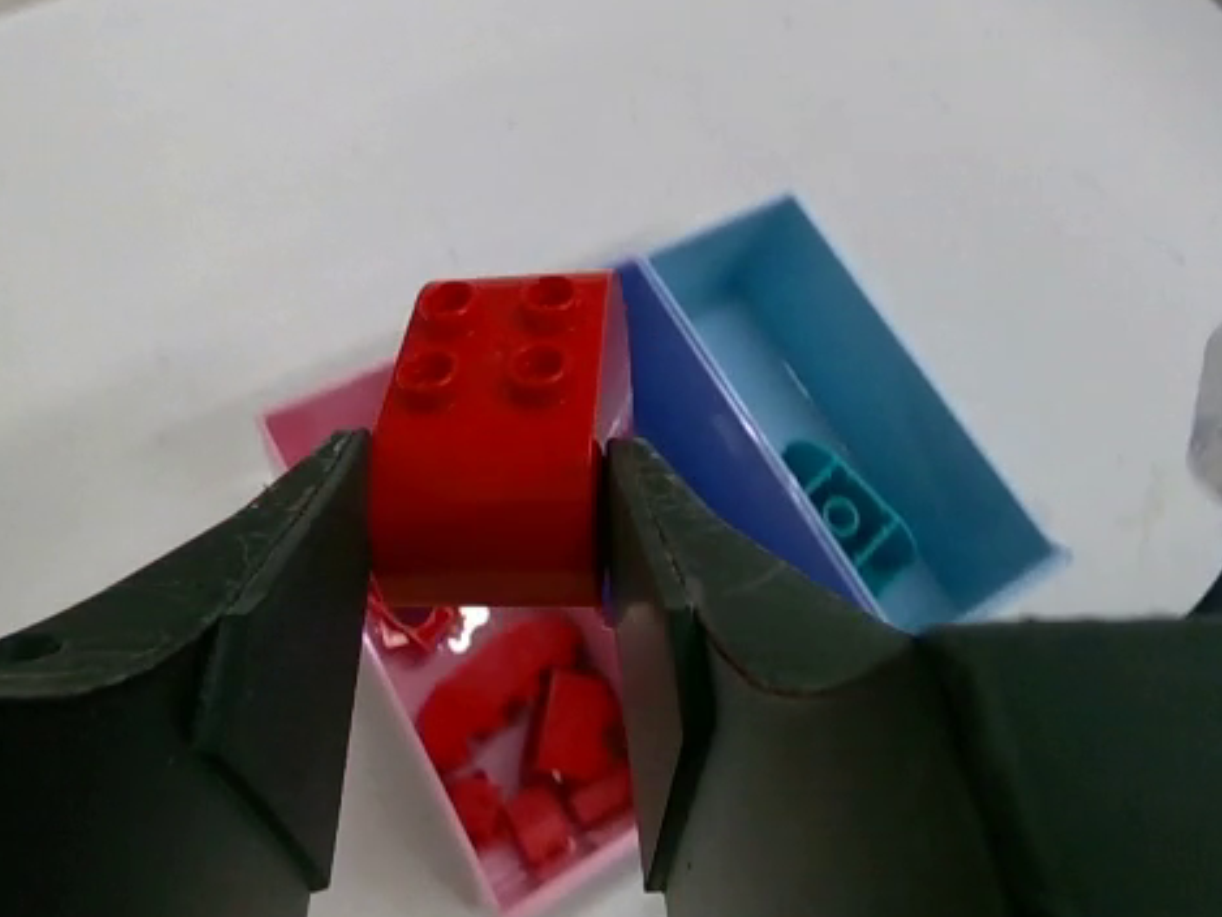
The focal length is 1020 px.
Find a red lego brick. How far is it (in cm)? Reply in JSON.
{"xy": [574, 746], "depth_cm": 33.0}
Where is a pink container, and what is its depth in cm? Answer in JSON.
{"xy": [514, 892], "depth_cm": 29.5}
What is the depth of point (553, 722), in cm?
33.2
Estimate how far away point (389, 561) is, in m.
0.141
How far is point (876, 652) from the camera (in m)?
0.070
